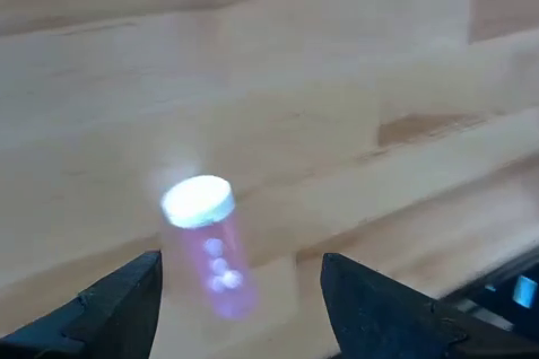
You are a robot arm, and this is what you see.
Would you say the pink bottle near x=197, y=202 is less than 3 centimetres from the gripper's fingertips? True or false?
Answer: False
